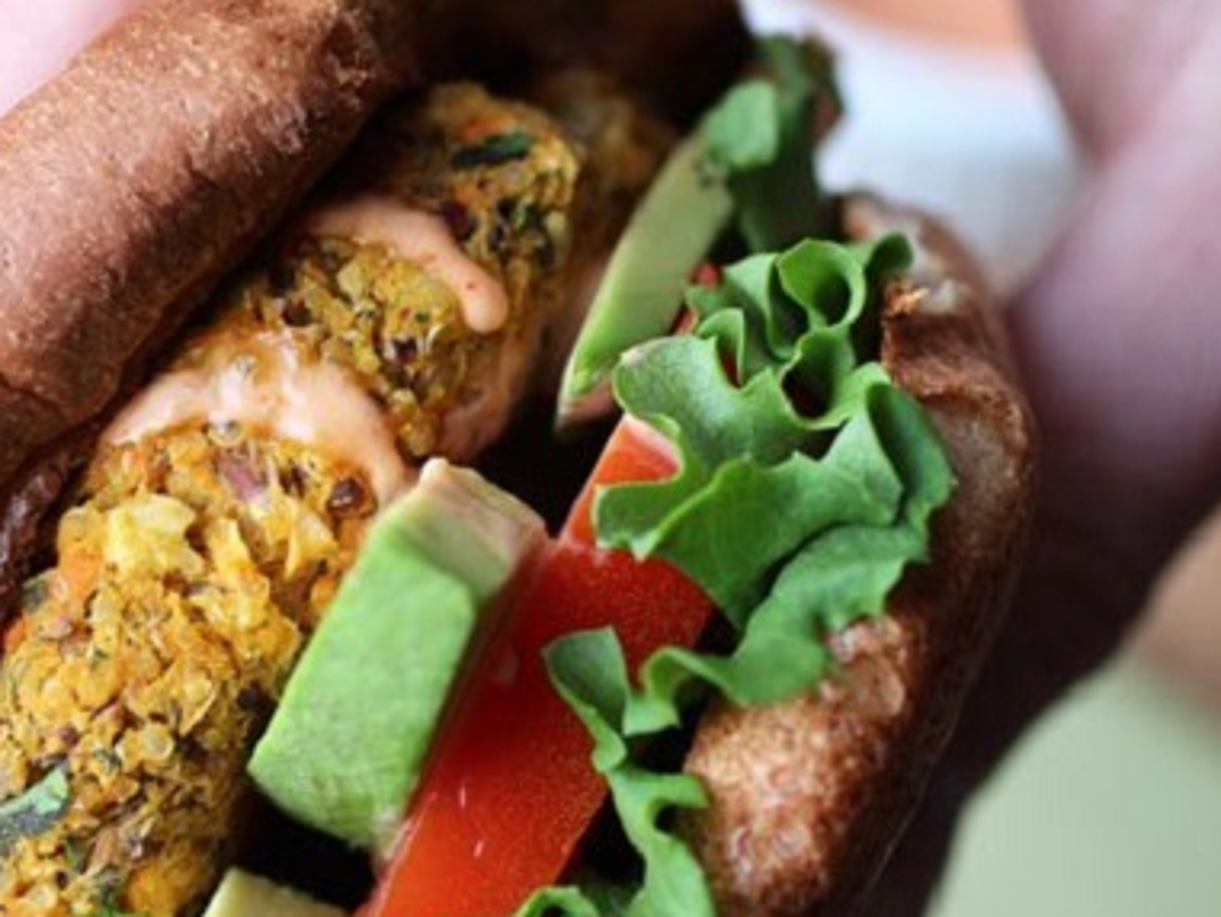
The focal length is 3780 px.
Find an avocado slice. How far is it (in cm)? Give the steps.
Location: (392, 655)
Edges: (302, 822), (485, 479)
Size in the image = sqrt((485 - 302)**2 + (822 - 479)**2) = 389 px
Real size ~ 2.5 cm
Distance from the camera = focal length * real size / size in the image = 3780 * 2.5 / 389 = 24.3 cm
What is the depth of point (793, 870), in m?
0.240
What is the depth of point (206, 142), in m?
0.248
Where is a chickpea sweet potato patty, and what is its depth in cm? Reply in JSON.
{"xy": [222, 581], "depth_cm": 24.6}
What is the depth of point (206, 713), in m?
0.246
